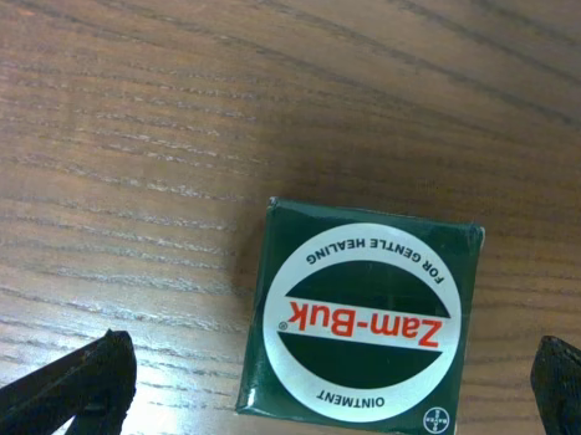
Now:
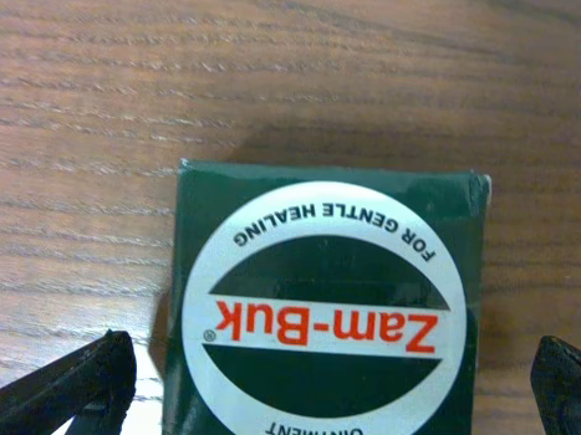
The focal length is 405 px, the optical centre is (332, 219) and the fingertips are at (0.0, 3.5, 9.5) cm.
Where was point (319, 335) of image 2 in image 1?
[360, 330]
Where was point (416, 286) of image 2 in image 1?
[428, 300]
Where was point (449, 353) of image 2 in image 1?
[447, 348]
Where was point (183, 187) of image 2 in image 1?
[271, 218]
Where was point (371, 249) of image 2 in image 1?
[401, 272]
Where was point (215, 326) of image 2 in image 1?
[288, 319]
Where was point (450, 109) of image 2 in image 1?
[455, 170]
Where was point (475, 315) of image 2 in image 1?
[467, 322]
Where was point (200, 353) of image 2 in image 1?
[275, 338]
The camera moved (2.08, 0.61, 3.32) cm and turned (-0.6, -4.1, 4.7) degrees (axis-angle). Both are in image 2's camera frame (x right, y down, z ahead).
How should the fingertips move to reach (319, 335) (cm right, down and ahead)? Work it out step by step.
Match in image 1: (360, 330)
Lens distortion: small
Corrected for the turn = (360, 330) rotated by (0.6, 4.1, -4.7) degrees = (398, 322)
Disparity in x = 398 − 319 = 79 px
Pixels from centre = 398 − 332 = 66 px
Depth = (focal length × move right − pixels from centre × move ahead) / disparity = (405 × 2.08 − 66 × 3.32) / 79 = (842.4 − 219.12) / 79 = 623.28 / 79 = 7.9 cm
Right of the camera = (x − centre x) × depth / focal length = (319 − 332) × 7.9 / 405 = -0.3 cm
Down from the camera = (y − centre y) × depth / focal length = (335 − 219) × 7.9 / 405 = 2.3 cm
Offset = (right, down, depth) − fingertips = (-0.3, 2.3, 7.9) − (0.0, 3.5, 9.5) = (-0.3, -1.2, -1.6) cm
Would the fingertips close on that exact spot? maybe
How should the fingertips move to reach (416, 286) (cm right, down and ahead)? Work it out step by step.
Match in image 1: (428, 300)
Lens distortion: small
Corrected for the turn = (428, 300) rotated by (0.6, 4.1, -4.7) degrees = (465, 288)
Disparity in x = 465 − 416 = 49 px
Pixels from centre = 465 − 332 = 133 px
Depth = (focal length × move right − pixels from centre × move ahead) / disparity = (405 × 2.08 − 133 × 3.32) / 49 = (842.4 − 441.56) / 49 = 400.84 / 49 = 8.2 cm
Right of the camera = (x − centre x) × depth / focal length = (416 − 332) × 8.2 / 405 = 1.7 cm
Down from the camera = (y − centre y) × depth / focal length = (286 − 219) × 8.2 / 405 = 1.4 cm
Offset = (right, down, depth) − fingertips = (1.7, 1.4, 8.2) − (0.0, 3.5, 9.5) = (1.7, -2.1, -1.3) cm
Would the fingertips close on that exact spot? no
